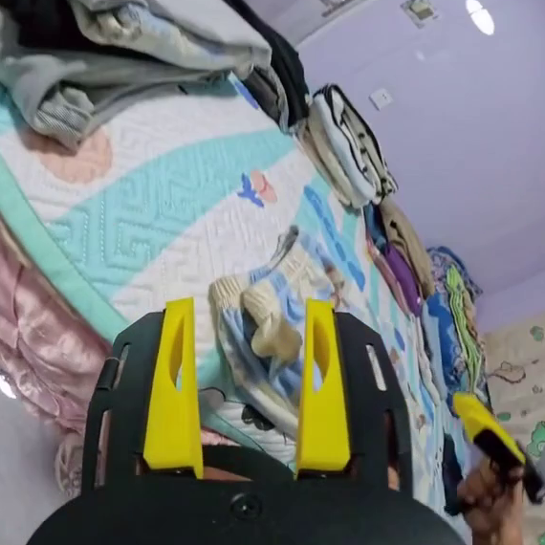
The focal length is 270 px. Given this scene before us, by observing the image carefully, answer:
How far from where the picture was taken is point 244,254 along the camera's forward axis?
0.34 m

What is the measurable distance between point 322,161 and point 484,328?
7.490 feet

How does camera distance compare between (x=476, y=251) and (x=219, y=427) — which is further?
(x=476, y=251)

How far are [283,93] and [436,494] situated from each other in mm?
1646

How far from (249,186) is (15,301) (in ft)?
1.20

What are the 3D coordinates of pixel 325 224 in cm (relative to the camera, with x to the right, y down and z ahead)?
(15.0, -13.8, 75.2)

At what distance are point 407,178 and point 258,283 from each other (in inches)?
93.14

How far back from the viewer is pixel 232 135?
471 millimetres

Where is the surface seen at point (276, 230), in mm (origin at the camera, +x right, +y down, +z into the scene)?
(8, -69, 446)

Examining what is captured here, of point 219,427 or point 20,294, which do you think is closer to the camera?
point 20,294

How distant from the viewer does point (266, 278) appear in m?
0.30

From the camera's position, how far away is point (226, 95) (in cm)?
55.1

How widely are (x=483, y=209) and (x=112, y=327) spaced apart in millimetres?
2856

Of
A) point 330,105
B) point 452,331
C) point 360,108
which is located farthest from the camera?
point 360,108

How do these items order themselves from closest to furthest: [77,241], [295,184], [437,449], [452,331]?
[77,241] → [295,184] → [437,449] → [452,331]

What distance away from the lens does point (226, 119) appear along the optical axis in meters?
0.48

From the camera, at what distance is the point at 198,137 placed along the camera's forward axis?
0.37 metres

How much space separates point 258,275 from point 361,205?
81.1 cm

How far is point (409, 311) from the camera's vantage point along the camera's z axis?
3.925 feet

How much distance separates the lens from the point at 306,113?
0.83 metres

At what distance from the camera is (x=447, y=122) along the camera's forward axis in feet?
5.85

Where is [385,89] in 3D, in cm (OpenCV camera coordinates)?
(92.6, -149.1, 181.3)

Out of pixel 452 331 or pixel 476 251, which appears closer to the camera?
pixel 452 331
